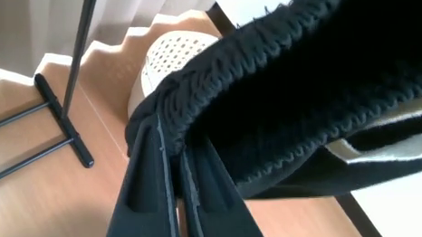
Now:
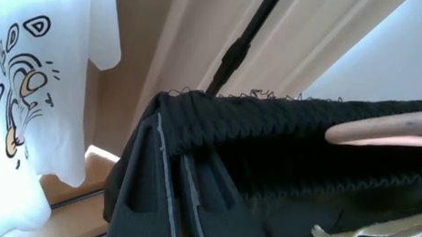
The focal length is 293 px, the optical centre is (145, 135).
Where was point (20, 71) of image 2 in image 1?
out of view
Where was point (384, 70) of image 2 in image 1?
out of view
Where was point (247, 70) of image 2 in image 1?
out of view
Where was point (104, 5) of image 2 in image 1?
out of view
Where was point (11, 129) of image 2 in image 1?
out of view
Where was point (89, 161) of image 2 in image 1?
out of view
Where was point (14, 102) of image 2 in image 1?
out of view
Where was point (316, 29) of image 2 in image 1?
out of view
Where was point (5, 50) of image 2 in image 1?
out of view
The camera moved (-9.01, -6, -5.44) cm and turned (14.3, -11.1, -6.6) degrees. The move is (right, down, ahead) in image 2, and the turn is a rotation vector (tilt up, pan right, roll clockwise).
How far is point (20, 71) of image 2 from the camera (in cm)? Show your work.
Match in image 1: out of view, so can't triangulate
Estimated depth ≈ 41.6 cm
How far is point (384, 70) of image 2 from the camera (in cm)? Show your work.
Match in image 1: out of view, so can't triangulate
Estimated depth ≈ 117.2 cm
